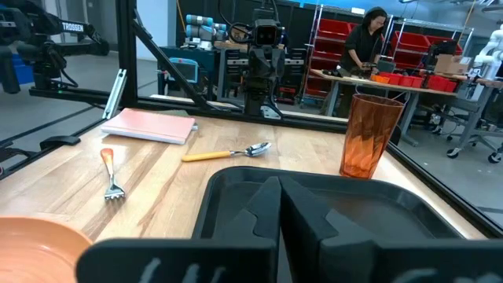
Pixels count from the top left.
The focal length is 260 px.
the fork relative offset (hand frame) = 20.8 cm left; 13.6 cm down; 21.5 cm forward
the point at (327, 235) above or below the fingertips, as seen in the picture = below
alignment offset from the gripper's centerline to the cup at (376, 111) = 19.7 cm right; 4.6 cm down
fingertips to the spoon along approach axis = 40.2 cm
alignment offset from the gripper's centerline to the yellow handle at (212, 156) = 9.2 cm left; 14.2 cm down
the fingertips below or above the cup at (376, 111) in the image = below
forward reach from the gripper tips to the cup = 33.1 cm
